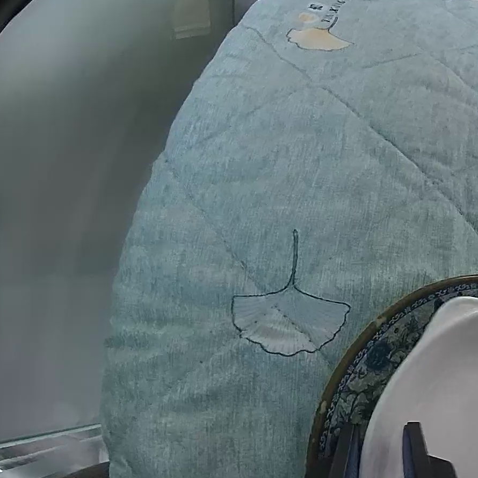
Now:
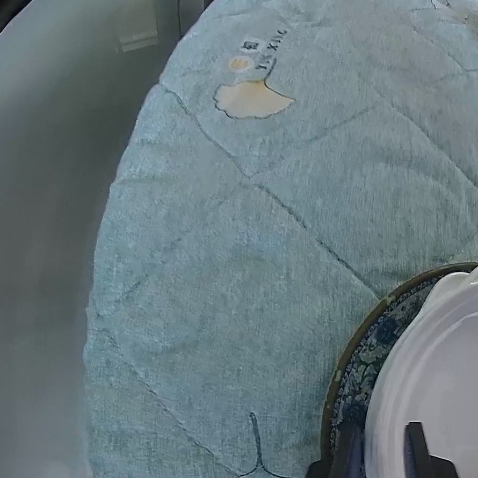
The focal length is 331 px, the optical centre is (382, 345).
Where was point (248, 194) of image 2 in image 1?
[314, 91]
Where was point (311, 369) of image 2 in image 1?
[356, 207]
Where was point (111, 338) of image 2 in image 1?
[175, 172]
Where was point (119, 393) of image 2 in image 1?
[169, 213]
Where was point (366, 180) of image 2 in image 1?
[410, 95]
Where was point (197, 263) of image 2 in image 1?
[266, 126]
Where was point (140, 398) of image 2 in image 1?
[189, 216]
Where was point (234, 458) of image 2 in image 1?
[267, 274]
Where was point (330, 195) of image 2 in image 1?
[381, 99]
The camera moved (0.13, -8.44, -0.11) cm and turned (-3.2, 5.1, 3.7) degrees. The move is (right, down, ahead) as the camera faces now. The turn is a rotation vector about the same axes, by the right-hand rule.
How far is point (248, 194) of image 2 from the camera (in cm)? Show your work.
In image 1: (314, 91)
Lens distortion: too large to triangulate
Depth by eye: about 14.0 cm
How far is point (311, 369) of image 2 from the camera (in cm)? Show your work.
In image 1: (356, 207)
Lens distortion: too large to triangulate
Depth by eye: about 14.5 cm
